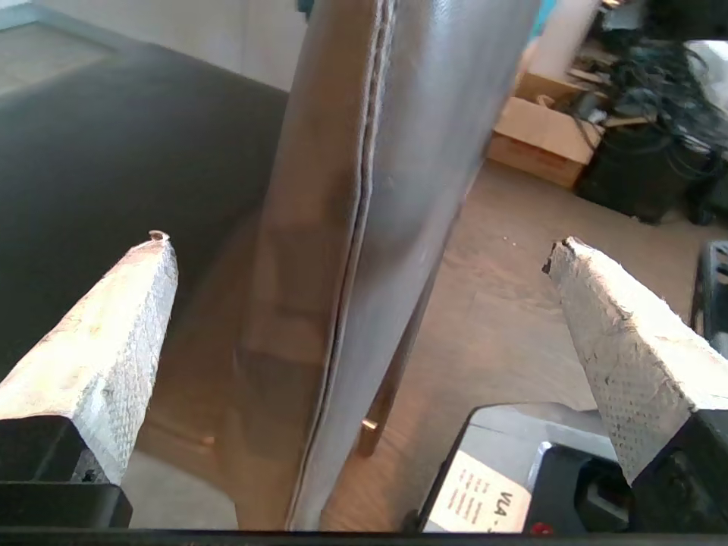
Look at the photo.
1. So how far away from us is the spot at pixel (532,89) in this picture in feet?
approximately 6.1 feet
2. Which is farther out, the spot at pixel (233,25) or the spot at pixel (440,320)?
the spot at pixel (233,25)
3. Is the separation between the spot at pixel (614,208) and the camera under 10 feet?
yes
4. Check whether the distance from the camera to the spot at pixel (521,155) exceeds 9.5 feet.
no
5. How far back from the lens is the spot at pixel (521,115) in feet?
approximately 5.5 feet
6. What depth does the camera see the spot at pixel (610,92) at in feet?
approximately 5.6 feet
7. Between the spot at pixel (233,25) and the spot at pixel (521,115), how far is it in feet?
approximately 3.2 feet
